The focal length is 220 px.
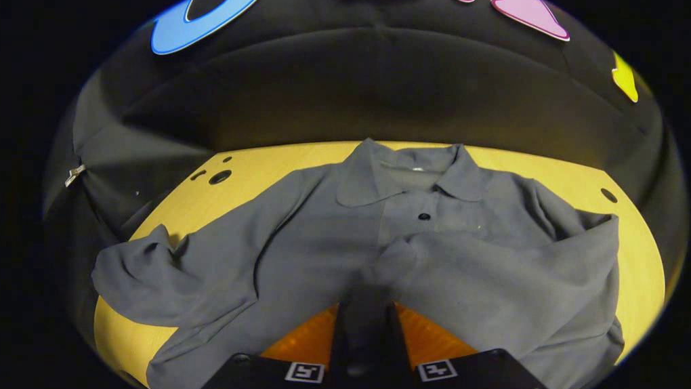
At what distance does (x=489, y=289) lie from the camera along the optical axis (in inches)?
5.26

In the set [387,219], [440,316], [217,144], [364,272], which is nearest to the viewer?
[440,316]

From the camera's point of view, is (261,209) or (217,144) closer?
(261,209)

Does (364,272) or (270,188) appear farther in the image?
(270,188)

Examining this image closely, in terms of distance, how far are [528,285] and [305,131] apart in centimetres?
46.0

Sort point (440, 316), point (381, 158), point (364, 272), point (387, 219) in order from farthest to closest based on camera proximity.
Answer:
point (381, 158)
point (387, 219)
point (364, 272)
point (440, 316)

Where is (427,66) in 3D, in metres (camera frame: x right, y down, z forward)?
(0.122, -0.234, 0.268)

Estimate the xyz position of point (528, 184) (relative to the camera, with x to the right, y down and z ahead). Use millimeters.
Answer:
(270, -25, 240)

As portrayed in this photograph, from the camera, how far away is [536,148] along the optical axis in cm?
33.1

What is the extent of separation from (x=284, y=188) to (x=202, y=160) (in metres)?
0.383

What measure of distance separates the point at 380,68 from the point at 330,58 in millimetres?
81

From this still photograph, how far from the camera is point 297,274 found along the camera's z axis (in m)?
0.190

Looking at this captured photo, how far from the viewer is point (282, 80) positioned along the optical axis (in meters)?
0.327

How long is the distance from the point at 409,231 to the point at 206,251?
24.2cm

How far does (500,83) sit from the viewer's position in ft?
0.817

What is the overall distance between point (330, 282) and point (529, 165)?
0.440 meters

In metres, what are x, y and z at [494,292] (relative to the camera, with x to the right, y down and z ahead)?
(0.121, 0.088, 0.129)

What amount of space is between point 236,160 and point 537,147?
0.695 meters

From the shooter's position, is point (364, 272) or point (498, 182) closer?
point (364, 272)

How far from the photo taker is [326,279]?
178 millimetres

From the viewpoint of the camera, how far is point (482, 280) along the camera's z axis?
0.474ft

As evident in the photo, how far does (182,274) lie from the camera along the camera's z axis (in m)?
0.186

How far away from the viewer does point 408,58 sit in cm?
26.4
